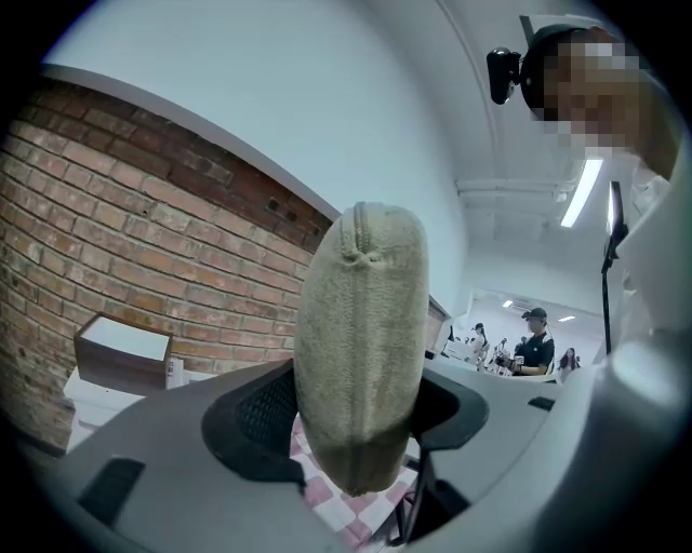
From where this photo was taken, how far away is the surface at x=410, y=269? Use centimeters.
6.9 cm.
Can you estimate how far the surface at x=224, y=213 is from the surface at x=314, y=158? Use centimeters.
31.1 cm.
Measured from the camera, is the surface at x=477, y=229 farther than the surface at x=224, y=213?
Yes.
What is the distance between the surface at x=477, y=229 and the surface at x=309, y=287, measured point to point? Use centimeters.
333.1 cm.
